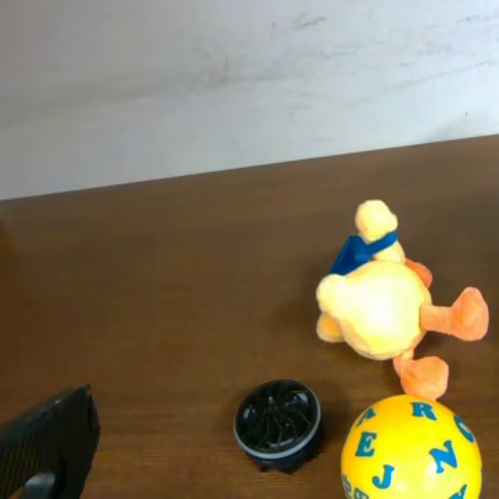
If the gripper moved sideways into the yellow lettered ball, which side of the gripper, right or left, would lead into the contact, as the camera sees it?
right
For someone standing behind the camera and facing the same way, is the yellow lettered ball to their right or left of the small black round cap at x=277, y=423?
right
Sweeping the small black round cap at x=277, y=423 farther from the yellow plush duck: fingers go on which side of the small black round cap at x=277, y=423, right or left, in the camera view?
right
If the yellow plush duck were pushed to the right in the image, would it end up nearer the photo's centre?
no
